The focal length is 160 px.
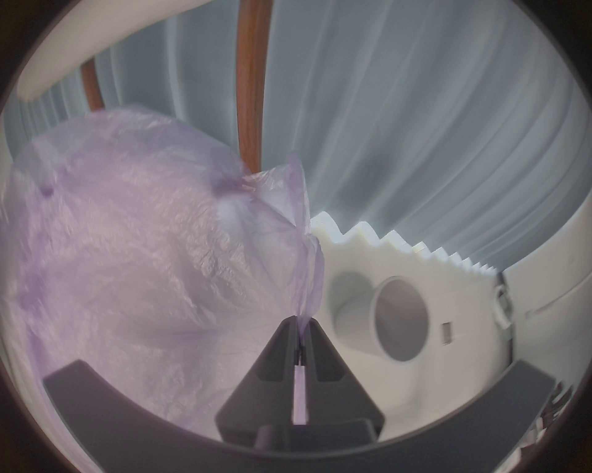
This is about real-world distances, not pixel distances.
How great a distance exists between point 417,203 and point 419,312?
366 millimetres

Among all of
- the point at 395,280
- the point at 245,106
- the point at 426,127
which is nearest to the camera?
the point at 245,106

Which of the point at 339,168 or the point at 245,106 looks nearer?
the point at 245,106

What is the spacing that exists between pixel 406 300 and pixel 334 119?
51.0 centimetres

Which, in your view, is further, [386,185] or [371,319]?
[386,185]

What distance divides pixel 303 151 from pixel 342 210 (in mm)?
269

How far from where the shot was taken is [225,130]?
34.5 centimetres

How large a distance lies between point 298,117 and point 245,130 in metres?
0.301

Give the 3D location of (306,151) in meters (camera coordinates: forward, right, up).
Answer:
(0.389, 0.027, 0.224)

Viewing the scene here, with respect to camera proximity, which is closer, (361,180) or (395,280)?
(395,280)

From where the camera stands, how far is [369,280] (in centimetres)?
64.7

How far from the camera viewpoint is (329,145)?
1.082 feet

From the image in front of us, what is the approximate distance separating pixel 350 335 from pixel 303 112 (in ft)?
1.985

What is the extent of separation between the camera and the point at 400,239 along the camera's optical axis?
0.728m

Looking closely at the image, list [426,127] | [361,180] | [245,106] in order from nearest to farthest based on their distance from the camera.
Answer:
[245,106], [426,127], [361,180]

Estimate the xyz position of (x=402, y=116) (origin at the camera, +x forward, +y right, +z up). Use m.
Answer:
(0.287, 0.264, 0.300)

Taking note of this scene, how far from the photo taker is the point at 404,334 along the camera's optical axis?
1.220ft

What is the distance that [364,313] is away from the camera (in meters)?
0.333

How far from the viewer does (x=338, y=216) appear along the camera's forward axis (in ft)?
1.978

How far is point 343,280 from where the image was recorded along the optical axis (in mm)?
615

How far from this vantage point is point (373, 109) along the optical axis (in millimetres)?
292

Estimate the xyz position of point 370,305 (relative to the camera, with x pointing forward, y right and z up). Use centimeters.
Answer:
(32.6, 16.9, -15.6)

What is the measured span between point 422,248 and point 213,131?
3.563 feet
